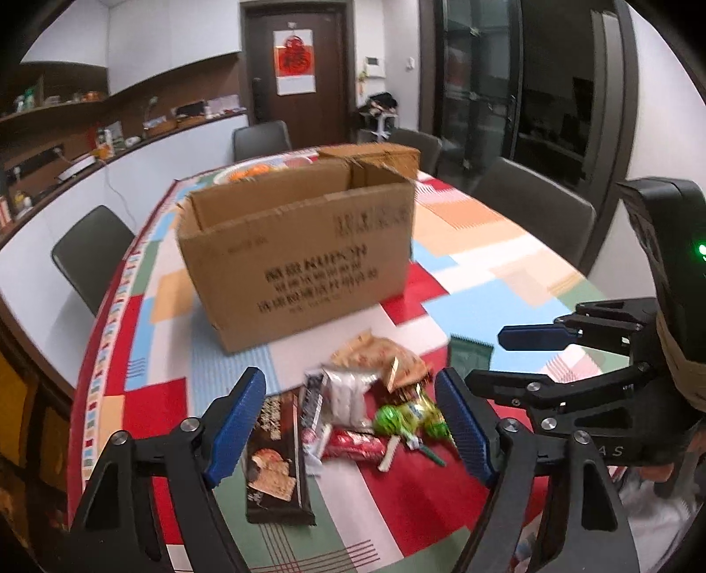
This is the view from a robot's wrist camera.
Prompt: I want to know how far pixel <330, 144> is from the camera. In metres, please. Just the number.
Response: 2.28

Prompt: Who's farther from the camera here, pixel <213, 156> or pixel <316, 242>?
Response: pixel <213, 156>

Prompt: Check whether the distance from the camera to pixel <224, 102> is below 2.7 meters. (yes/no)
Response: Yes.

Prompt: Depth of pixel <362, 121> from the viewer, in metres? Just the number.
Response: 2.04

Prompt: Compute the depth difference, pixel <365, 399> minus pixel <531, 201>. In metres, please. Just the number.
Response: -0.31

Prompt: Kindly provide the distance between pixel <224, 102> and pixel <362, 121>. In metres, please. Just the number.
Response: 1.20

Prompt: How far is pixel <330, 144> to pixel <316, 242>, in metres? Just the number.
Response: 2.50

